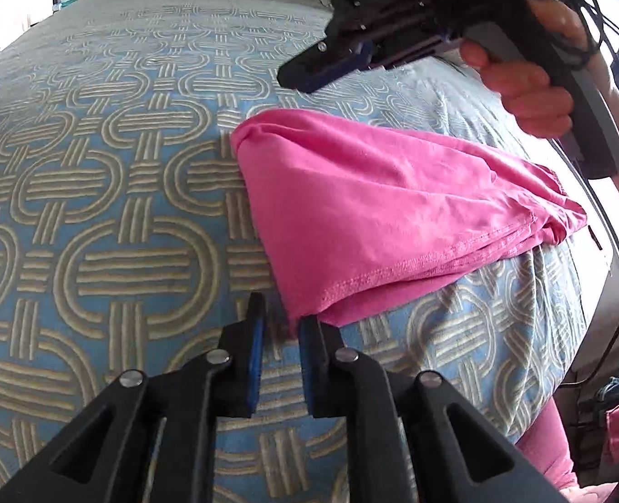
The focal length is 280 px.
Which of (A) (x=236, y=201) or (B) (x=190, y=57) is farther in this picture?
(B) (x=190, y=57)

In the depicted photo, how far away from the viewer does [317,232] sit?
13.0 centimetres

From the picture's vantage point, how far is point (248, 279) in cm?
13.7

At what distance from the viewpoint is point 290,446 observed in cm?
10.4

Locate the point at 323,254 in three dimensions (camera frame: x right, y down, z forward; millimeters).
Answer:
(6, 1, 127)

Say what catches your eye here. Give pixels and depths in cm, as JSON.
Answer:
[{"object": "folded pink pants", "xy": [373, 214], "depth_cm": 14.5}]

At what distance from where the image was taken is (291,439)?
105mm

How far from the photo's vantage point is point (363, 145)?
0.17 meters

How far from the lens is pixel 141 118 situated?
0.17 meters

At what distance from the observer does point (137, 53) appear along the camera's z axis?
0.757 feet

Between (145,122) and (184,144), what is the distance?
0.152 ft

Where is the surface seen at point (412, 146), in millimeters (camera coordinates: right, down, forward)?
(84, -82, 203)

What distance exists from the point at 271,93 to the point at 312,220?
175 millimetres

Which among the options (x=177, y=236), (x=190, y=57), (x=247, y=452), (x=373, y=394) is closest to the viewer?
(x=373, y=394)

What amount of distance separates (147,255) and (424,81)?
0.55 meters

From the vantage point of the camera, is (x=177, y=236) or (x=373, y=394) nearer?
(x=373, y=394)

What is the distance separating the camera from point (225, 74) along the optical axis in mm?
239

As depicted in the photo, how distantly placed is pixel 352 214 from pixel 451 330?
10.1 cm
